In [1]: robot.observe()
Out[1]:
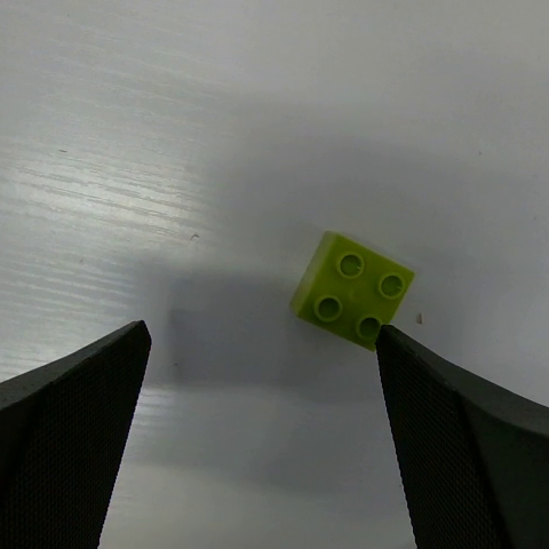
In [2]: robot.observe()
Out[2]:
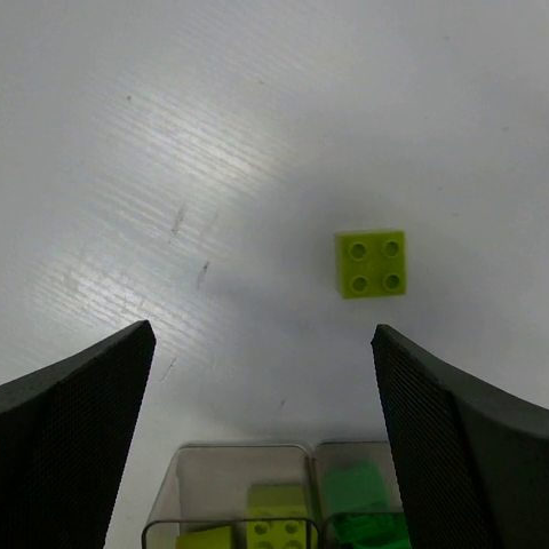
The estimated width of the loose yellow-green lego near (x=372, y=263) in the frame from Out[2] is 1.3 inches.
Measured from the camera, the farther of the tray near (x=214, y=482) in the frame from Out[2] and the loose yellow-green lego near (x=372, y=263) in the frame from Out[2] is the tray.
